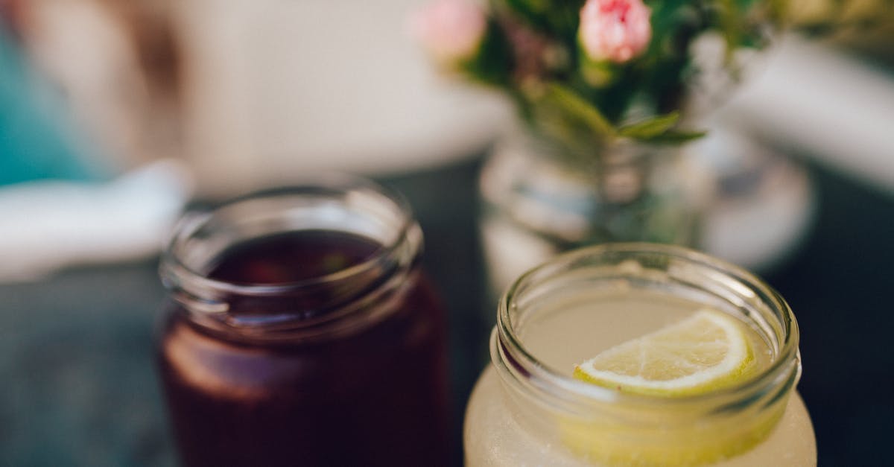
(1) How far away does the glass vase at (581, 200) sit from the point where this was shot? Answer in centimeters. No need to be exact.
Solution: 39 cm.
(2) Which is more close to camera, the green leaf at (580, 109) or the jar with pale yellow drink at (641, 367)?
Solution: The jar with pale yellow drink.
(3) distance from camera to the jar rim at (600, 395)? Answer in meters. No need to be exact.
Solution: 0.24 m.
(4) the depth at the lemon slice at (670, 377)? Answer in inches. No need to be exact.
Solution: 10 in.
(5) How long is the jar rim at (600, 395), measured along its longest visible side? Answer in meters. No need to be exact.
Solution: 0.07 m.
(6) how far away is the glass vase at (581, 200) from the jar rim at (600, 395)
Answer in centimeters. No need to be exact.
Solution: 15 cm.
